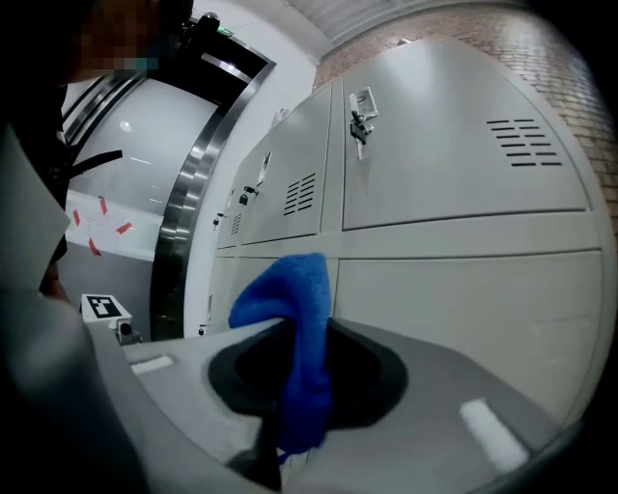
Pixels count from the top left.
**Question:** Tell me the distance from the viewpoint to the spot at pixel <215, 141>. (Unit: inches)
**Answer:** 23 inches

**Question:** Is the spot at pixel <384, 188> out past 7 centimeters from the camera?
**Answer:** yes

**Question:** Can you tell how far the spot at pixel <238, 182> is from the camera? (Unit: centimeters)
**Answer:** 55 centimeters

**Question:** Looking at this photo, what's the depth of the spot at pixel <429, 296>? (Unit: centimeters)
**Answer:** 9 centimeters

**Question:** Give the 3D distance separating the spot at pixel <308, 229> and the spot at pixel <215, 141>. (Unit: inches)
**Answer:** 31 inches

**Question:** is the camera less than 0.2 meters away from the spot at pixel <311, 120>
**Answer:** no

